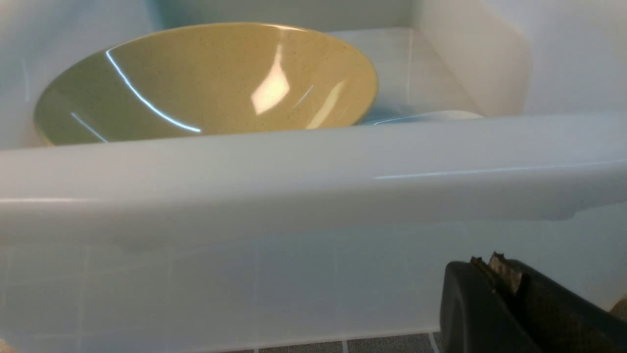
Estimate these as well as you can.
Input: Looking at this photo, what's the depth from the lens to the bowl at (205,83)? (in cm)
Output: It's about 38.3 cm away.
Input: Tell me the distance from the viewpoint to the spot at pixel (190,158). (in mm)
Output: It's 135 mm away.
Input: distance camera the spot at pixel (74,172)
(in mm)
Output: 131 mm from the camera.
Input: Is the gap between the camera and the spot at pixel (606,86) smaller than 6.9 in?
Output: No.
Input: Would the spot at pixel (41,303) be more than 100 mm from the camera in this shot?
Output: Yes.
